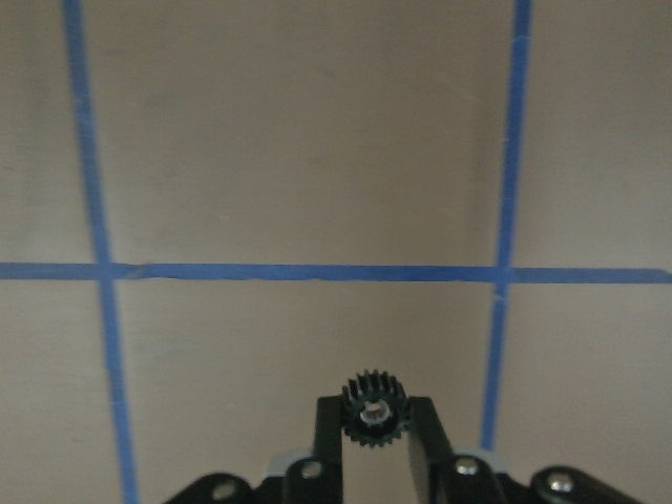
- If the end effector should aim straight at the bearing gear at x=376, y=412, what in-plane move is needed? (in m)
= right 0.000 and up 0.009
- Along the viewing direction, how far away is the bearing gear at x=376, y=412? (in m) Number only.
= 0.151
